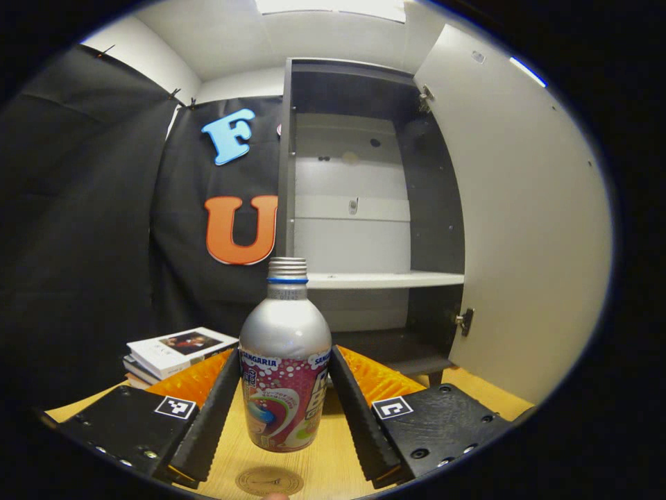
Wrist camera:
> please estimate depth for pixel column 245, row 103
0.870 metres
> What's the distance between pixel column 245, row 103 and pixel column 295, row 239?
0.965 metres
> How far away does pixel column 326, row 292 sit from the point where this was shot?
0.571 metres
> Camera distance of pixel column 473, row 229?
0.351 metres
